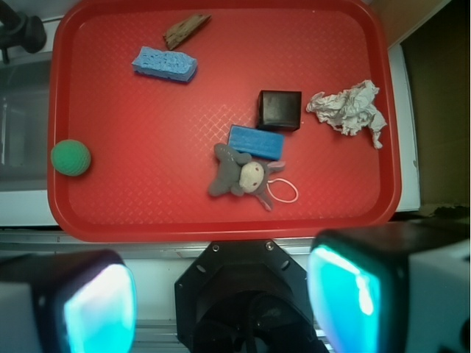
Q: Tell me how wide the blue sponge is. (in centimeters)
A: My estimate is 3.0 cm.
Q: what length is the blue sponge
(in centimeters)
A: 6.8 cm or so.
